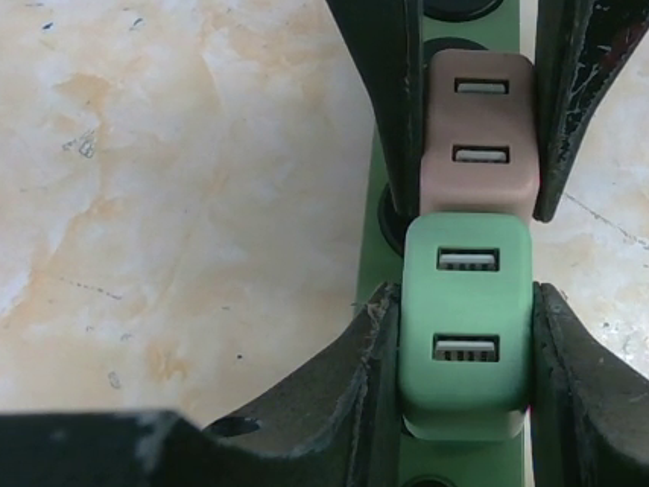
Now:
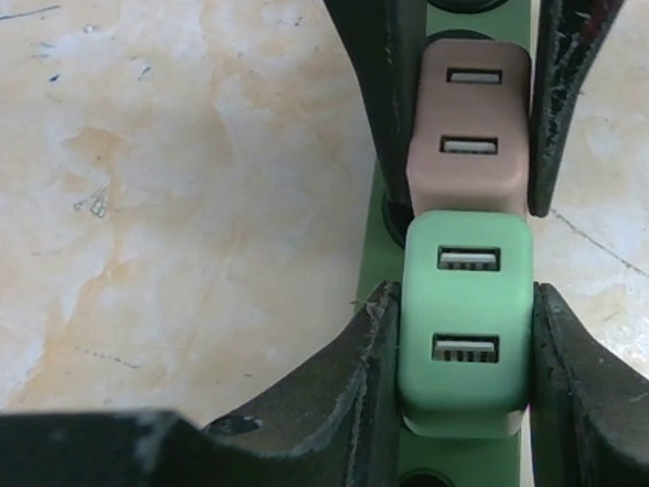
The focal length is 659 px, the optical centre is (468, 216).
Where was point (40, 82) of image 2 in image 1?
[33, 30]
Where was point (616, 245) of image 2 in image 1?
[586, 197]
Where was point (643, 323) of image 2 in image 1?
[609, 270]
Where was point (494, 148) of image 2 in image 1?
moved
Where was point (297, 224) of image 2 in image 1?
[278, 169]
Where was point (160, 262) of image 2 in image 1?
[145, 201]
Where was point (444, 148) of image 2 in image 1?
moved
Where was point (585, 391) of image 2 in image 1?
on the gripper
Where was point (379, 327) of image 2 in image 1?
on the gripper
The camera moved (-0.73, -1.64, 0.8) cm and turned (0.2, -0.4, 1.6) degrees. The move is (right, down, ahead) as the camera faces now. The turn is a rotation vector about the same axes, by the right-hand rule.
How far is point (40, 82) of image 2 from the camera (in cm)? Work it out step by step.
Same point in image 1: (33, 30)
Lens distortion: small
With the camera's turn undone = (33, 30) rotated by (-0.2, 0.4, -1.6) degrees = (35, 45)
Parallax in y = 45 − 82 = -37 px
Pixels from centre = 45 − 216 = -171 px
Depth = (focal length × move down − pixels from centre × move ahead) ÷ parallax = (659 × (-1.64) − (-171) × 0.8) ÷ (-37) = (-1080.76 − (-136.8)) ÷ (-37) = -943.96 ÷ (-37) = 25.5 cm
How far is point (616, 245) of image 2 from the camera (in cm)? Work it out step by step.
Same point in image 1: (586, 197)
Lens distortion: small
With the camera's turn undone = (586, 197) rotated by (-0.2, 0.4, -1.6) degrees = (590, 196)
Parallax in y = 196 − 245 = -49 px
Pixels from centre = 196 − 216 = -20 px
Depth = (focal length × move down − pixels from centre × move ahead) ÷ parallax = (659 × (-1.64) − (-20) × 0.8) ÷ (-49) = (-1080.76 − (-16)) ÷ (-49) = -1064.76 ÷ (-49) = 21.7 cm
